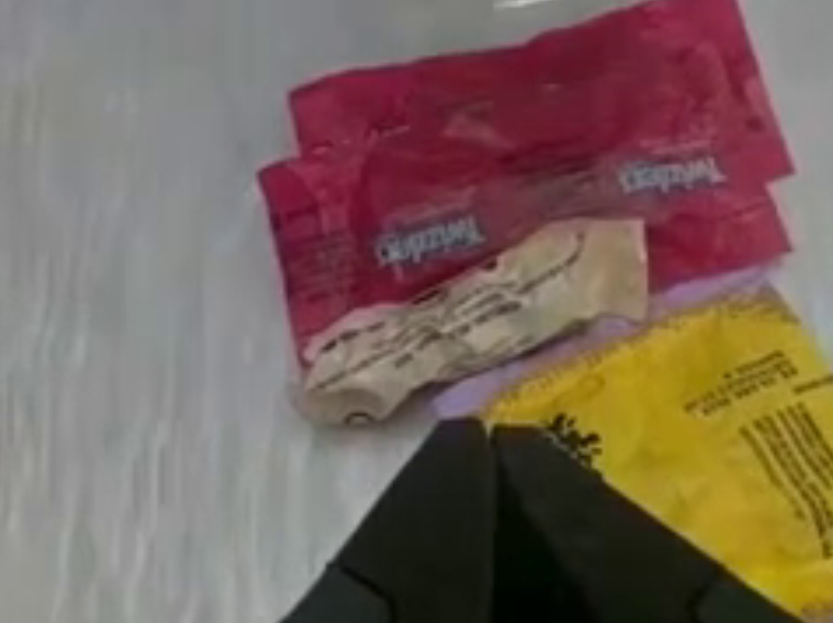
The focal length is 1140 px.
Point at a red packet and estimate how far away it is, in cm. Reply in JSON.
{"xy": [400, 211], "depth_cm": 25.9}
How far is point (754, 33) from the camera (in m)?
0.278
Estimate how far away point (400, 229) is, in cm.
25.7
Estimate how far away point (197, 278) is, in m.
0.266
